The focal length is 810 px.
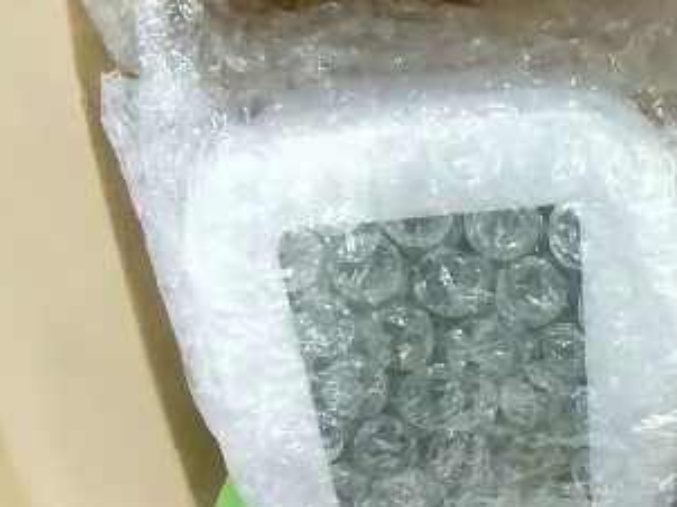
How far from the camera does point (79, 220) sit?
5.50 inches

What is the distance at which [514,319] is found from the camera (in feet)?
0.336

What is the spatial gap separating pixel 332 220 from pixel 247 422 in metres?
0.034

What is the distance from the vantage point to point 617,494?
111 millimetres

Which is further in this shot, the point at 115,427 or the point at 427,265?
the point at 115,427

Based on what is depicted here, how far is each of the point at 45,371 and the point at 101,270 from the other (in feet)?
0.187

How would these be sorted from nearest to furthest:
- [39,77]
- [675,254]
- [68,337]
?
[675,254], [39,77], [68,337]

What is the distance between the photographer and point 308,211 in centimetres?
10.1

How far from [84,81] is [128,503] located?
10.4cm

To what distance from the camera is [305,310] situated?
10.6 cm

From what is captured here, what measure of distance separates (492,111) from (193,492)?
10.1 centimetres

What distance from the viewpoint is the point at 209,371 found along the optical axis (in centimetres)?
11.2

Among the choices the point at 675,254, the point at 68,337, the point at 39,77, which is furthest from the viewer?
the point at 68,337

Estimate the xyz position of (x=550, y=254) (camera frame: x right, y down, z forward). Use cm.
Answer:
(2.6, 0.0, 9.8)

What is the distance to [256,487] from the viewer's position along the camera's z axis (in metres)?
0.119

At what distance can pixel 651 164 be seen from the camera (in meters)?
0.092

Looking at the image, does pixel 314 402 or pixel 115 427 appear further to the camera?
pixel 115 427

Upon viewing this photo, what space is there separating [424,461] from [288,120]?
51mm

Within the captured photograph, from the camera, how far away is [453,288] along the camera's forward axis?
102mm

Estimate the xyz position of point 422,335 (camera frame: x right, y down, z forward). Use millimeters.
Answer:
(11, 11, 105)

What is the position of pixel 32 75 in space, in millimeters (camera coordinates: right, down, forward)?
(-54, -30, 133)

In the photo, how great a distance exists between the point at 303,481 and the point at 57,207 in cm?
6.8
